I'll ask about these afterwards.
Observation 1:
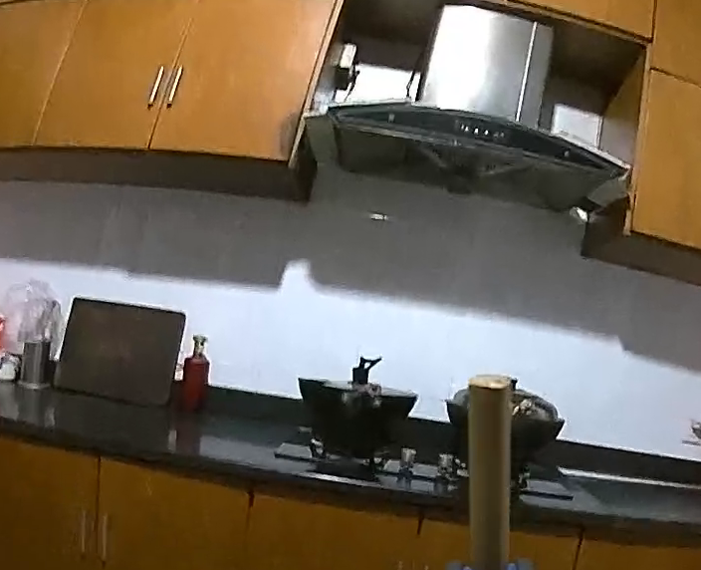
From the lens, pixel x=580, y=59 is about 1.84 m away.
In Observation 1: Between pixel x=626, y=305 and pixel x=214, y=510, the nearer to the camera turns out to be pixel x=214, y=510.
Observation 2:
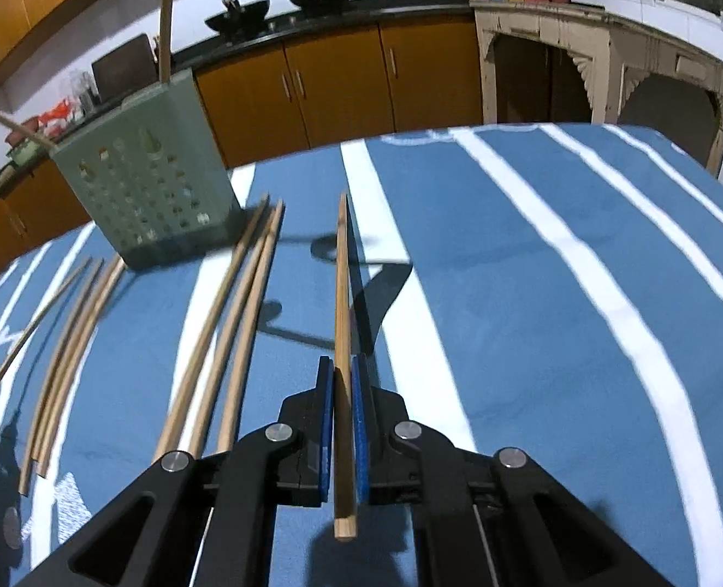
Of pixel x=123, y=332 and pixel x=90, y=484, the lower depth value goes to pixel x=90, y=484.
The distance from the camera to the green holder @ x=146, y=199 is 0.22 m.
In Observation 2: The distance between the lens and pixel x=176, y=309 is 0.23 m.
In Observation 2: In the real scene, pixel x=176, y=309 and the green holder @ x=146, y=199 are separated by 0.09 m, point to point.
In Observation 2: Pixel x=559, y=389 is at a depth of 0.14 m.
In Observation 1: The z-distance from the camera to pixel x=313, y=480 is 1.29 m.
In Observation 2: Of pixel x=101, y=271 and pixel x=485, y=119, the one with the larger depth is pixel x=485, y=119.
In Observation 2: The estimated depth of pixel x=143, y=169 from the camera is 0.20 m.
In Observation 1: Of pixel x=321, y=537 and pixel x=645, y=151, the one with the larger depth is pixel x=645, y=151.
